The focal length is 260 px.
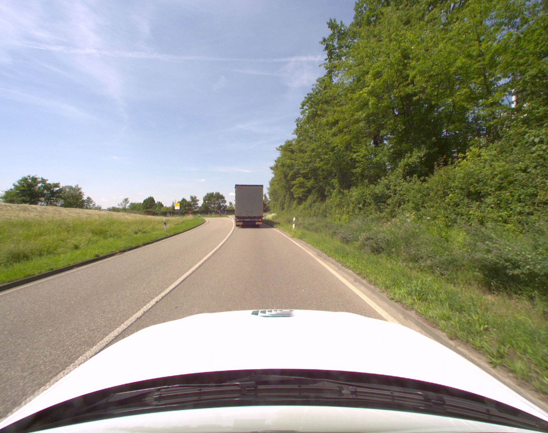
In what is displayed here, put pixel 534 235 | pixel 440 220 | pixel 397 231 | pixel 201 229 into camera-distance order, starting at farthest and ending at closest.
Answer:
pixel 201 229
pixel 397 231
pixel 440 220
pixel 534 235

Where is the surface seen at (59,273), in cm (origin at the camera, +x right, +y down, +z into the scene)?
(-577, 151, 690)

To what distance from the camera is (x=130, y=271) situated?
6770 mm

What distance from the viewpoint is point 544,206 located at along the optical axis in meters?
5.44

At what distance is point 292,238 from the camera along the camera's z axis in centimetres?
1507

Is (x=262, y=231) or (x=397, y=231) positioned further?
(x=262, y=231)

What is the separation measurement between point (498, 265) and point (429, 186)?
16.9ft

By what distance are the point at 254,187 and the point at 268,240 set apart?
1015 cm

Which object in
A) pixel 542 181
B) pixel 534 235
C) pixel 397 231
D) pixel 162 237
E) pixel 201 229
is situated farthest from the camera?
pixel 201 229

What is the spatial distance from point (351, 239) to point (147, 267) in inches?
297

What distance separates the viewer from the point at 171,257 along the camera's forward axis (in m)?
8.73

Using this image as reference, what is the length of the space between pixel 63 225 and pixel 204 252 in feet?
27.3

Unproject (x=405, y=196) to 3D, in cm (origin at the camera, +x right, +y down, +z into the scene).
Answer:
(526, -80, 1046)

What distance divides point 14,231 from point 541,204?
16.3m

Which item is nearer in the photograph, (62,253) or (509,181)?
(509,181)

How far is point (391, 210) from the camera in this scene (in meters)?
11.3

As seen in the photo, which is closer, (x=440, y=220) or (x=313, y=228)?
(x=440, y=220)

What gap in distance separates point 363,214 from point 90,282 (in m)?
12.2

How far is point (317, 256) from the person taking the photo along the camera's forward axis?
352 inches

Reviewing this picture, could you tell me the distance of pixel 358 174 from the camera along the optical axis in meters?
19.7

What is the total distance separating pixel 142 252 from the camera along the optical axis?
33.7 feet

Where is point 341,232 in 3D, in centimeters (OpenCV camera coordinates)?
(341, 80, 1323)

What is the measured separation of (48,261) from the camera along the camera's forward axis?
7214 mm
